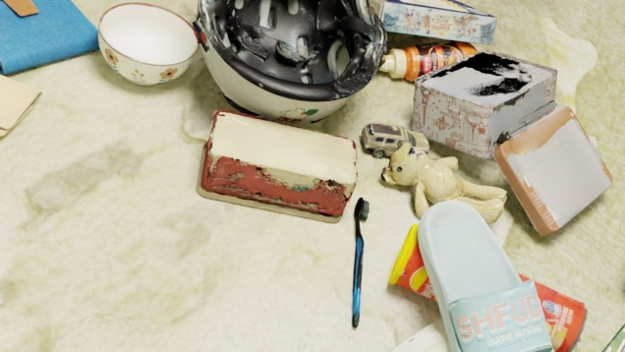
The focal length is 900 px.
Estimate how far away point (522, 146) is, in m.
1.135
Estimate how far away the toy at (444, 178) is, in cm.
110.8
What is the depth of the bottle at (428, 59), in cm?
128.8
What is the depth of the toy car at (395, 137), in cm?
115.6
